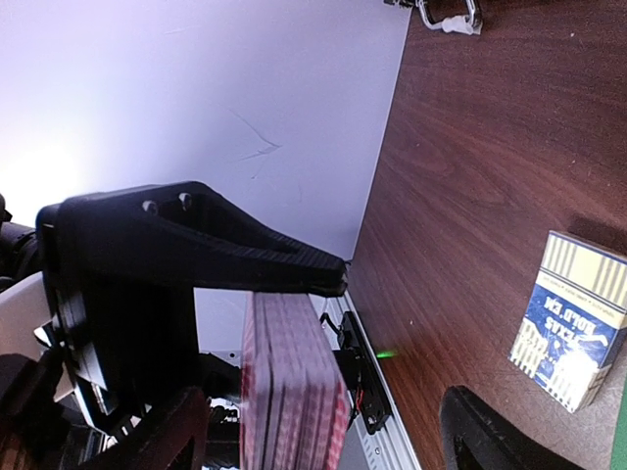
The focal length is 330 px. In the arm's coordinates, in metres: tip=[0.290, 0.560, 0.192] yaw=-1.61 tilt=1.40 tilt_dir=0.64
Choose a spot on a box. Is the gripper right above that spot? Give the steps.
Box: pixel (571, 335)
Spot straight below the gripper: (323, 410)
Offset right in the picture ≈ -0.013 m (as if seen from straight overhead; perspective puts the point's pixel right of the landing spot)
Offset up in the picture ≈ 0.018 m
Picture right, in the arm's axes = (cos(yaw), sin(yaw)) = (cos(-1.61), sin(-1.61)) = (-0.039, -0.999)
Picture up, in the arm's axes = (-sin(yaw), cos(yaw)) = (0.999, -0.039)
Move = offset right × picture right + offset up × picture up = -0.013 × (-0.039, -0.999) + 0.018 × (0.999, -0.039) = (0.018, 0.012) m
Goal = tip + move = (0.290, 0.560) + (0.018, 0.012) = (0.308, 0.572) m
Distance to move = √(0.018² + 0.012²) = 0.022 m
Lined up (within 0.02 m)? 0.022 ≥ 0.02, so no
